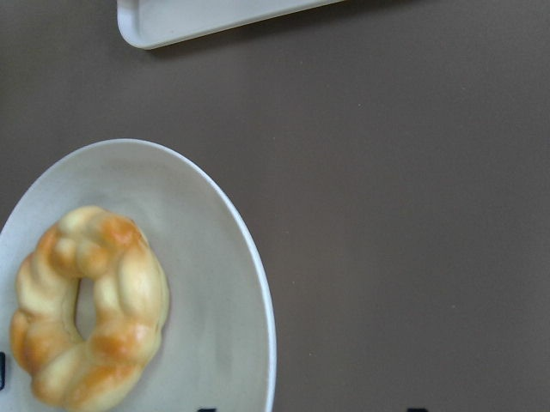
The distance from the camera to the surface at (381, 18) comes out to 11in.
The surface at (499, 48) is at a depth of 10in.
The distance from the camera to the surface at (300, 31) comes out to 12in.
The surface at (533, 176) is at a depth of 10in.
